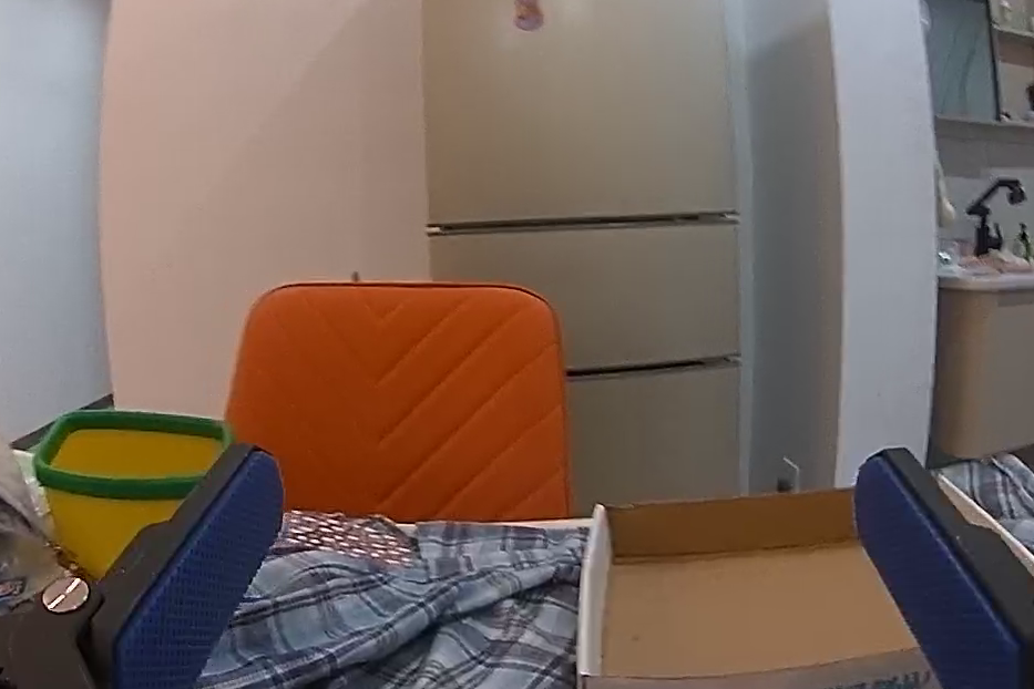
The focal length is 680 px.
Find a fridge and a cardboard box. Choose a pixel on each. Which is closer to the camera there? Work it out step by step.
Fridge: at (575, 20), depth ~ 109.0 cm
Cardboard box: at (723, 599), depth ~ 35.8 cm
Depths: 35.8 < 109.0
Answer: cardboard box
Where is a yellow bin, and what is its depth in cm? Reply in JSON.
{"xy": [108, 450], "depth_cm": 38.7}
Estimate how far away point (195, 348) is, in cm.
151.2
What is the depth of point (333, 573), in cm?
34.8
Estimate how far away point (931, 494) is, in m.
0.086
